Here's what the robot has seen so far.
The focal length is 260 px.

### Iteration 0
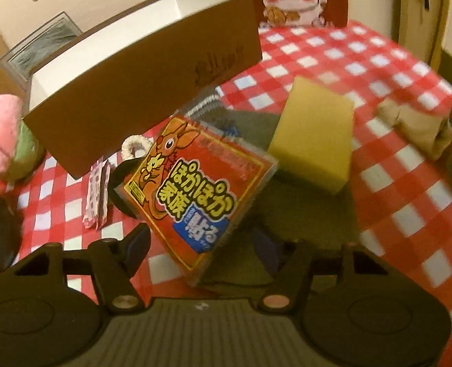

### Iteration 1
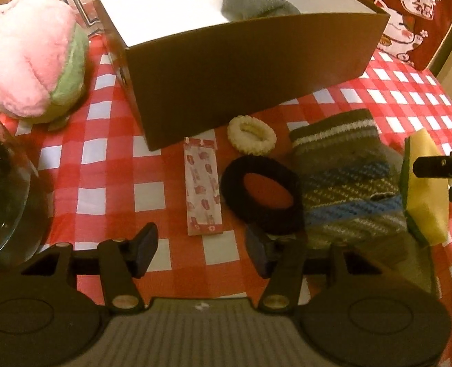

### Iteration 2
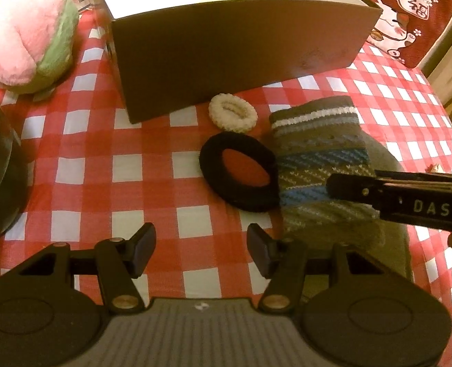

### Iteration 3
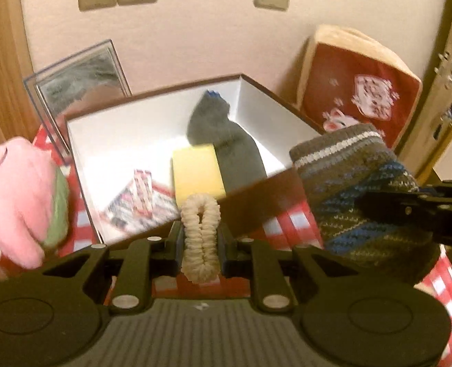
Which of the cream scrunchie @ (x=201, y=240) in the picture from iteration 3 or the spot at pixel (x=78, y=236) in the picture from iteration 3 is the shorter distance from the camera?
The cream scrunchie @ (x=201, y=240) in the picture from iteration 3
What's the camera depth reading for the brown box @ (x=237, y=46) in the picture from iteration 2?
Roughly 20.8 cm
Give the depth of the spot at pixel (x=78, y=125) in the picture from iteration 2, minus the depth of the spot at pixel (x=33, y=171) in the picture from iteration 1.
4.9 cm
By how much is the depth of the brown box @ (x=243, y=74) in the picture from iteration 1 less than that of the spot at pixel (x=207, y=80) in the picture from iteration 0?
12.8 cm
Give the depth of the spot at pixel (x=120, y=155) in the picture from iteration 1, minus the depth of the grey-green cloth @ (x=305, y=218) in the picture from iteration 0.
3.4 cm
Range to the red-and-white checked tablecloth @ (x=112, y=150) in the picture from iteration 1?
Roughly 24.0 cm
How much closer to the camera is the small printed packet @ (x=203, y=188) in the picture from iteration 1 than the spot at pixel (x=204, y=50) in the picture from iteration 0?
8.7 cm
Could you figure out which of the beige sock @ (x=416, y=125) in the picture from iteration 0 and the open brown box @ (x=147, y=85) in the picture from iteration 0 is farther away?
The open brown box
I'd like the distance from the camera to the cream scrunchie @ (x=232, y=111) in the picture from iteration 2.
Roughly 25.6 cm
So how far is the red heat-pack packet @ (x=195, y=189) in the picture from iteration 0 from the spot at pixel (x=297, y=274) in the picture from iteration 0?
Roughly 14.0 cm
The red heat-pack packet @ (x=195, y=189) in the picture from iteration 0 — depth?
Roughly 20.6 cm
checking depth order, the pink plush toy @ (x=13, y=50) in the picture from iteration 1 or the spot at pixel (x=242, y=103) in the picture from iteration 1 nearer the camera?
The pink plush toy @ (x=13, y=50) in the picture from iteration 1
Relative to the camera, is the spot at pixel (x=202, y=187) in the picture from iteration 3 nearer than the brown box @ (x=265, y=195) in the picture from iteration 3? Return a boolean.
False
